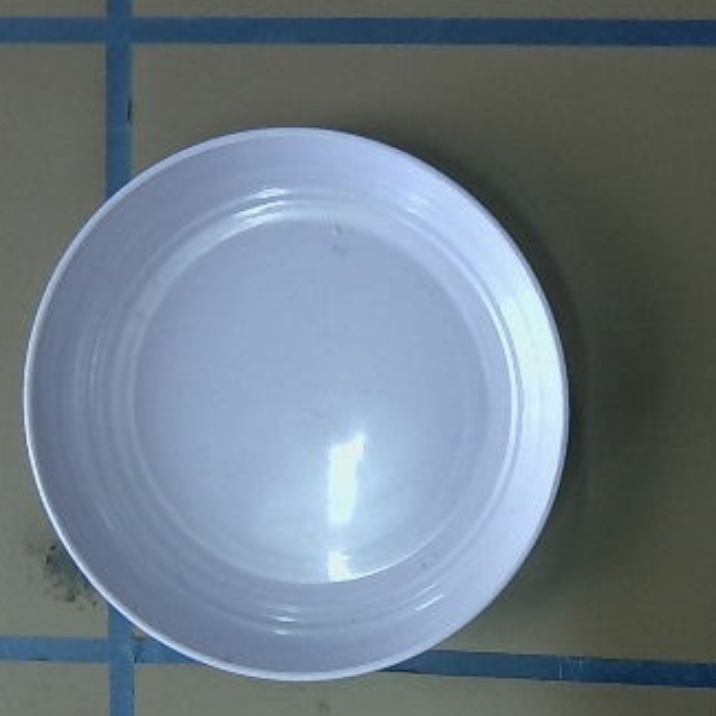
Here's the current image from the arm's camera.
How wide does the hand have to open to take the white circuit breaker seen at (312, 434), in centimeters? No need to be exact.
I can't see the white circuit breaker here.
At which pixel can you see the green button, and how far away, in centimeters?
I don't see the green button anywhere in the frame.
